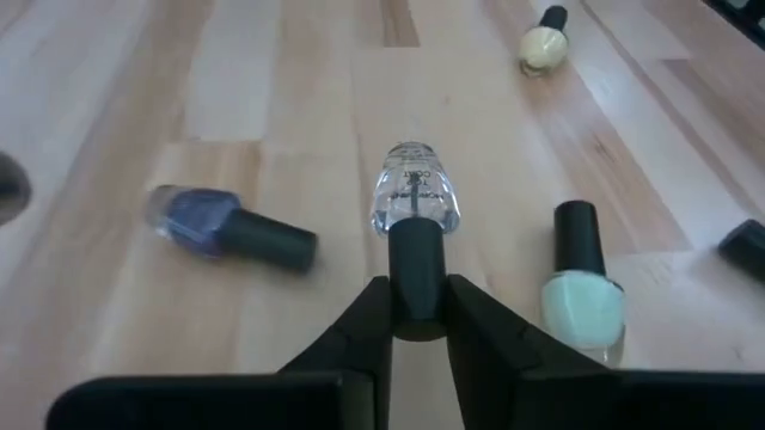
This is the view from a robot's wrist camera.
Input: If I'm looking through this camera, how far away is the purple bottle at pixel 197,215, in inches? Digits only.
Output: 5.4
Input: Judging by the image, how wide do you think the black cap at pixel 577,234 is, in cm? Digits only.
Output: 1.5
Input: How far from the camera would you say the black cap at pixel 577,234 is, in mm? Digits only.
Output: 142
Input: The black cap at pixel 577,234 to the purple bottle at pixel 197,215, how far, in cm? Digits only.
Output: 13.7
